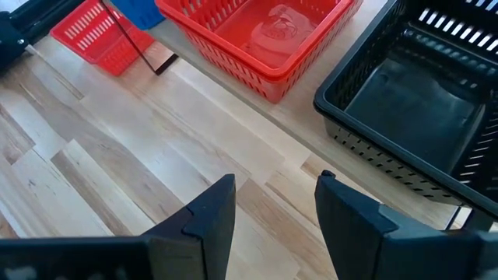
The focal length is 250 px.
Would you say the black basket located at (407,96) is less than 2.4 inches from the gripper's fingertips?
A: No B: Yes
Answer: A
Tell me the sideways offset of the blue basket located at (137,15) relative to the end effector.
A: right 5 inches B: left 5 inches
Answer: B
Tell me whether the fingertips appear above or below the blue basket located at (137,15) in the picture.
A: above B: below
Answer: B
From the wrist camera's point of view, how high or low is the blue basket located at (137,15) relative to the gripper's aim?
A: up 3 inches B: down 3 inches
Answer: A
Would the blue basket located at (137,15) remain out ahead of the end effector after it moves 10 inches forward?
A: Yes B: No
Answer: B
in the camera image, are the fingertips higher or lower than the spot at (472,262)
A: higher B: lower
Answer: A
